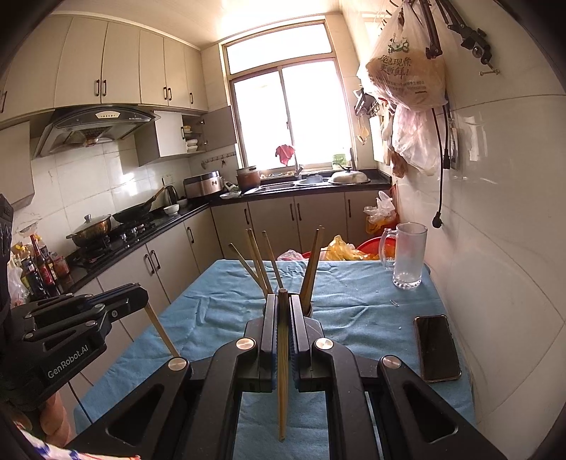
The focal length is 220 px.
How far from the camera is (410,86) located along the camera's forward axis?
14.59 inches

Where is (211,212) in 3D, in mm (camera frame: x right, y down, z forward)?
(-590, -281, 1804)

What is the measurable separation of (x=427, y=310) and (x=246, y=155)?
222.3 centimetres

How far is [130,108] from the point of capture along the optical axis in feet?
3.14

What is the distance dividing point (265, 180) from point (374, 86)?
1690 millimetres

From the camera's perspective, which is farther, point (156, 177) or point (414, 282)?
point (156, 177)

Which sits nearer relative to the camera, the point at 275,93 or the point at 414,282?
the point at 414,282

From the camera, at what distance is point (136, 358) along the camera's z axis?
14.45 inches

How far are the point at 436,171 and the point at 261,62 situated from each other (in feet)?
7.10

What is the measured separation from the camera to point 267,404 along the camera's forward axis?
0.28 metres

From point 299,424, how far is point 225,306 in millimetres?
361

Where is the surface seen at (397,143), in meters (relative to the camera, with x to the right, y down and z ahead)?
(0.401, -0.343, 0.603)

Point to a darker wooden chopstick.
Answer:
[282,372]

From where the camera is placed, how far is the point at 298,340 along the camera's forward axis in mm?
84

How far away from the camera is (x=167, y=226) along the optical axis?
1.31 metres

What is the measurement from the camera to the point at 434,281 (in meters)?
0.67

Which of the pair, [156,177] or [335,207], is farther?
[156,177]

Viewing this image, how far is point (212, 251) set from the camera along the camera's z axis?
1.82 meters
